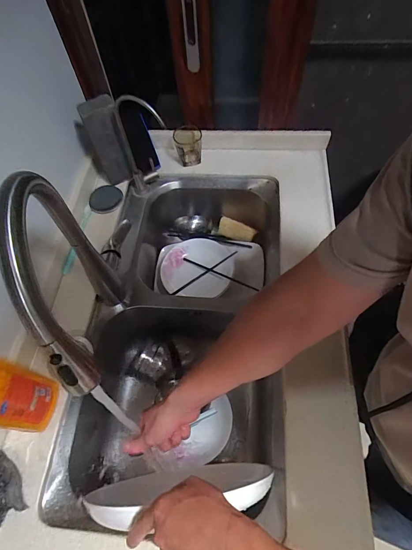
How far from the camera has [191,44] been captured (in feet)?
2.27

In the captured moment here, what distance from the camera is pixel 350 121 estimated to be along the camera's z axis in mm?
770

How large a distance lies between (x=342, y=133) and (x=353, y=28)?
0.22 meters

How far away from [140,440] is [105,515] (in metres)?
0.11

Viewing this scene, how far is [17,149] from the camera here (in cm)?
113.7

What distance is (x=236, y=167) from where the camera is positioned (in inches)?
33.49

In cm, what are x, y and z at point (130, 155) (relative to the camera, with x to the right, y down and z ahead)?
(-18.1, -28.5, 76.3)

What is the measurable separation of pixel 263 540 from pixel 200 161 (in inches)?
30.90

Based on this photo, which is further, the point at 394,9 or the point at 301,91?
the point at 301,91

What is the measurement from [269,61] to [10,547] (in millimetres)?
945

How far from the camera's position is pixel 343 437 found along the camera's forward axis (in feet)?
1.78

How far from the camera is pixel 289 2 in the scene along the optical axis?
1.801ft

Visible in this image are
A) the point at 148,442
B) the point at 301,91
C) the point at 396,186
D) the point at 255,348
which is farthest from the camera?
the point at 301,91

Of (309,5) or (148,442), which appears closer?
(148,442)

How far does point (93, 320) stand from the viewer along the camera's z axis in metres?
0.68

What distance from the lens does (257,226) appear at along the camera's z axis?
0.94 m

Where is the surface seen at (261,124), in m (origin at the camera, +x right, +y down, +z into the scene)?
(0.137, -0.370, 0.788)

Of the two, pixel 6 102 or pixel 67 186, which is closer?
pixel 6 102

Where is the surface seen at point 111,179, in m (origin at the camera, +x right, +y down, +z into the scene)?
(-0.250, -0.252, 0.842)

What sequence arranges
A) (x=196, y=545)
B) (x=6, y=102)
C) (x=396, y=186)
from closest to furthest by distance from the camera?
1. (x=396, y=186)
2. (x=196, y=545)
3. (x=6, y=102)

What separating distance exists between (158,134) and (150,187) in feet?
0.50

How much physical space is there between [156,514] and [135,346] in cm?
49.3

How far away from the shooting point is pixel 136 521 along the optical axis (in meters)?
0.39
